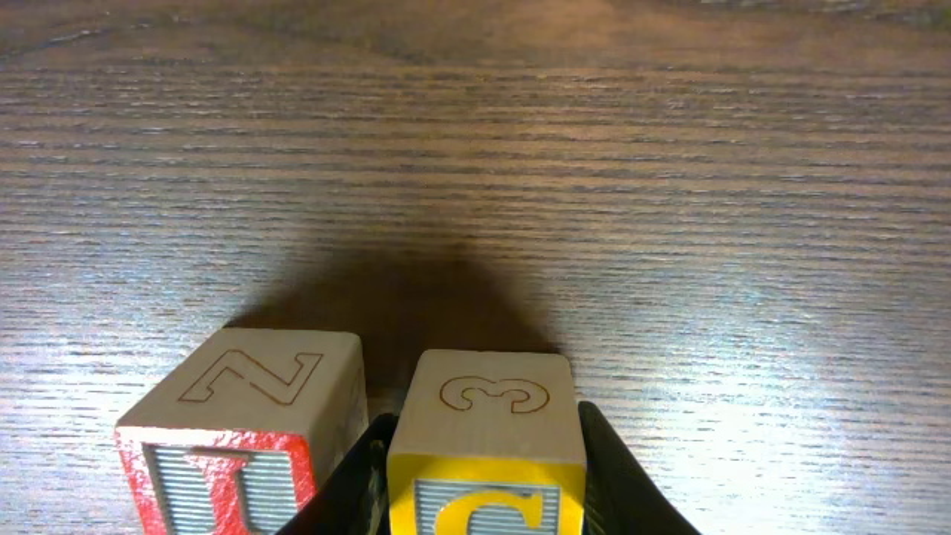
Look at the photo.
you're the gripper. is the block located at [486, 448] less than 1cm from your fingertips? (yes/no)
No
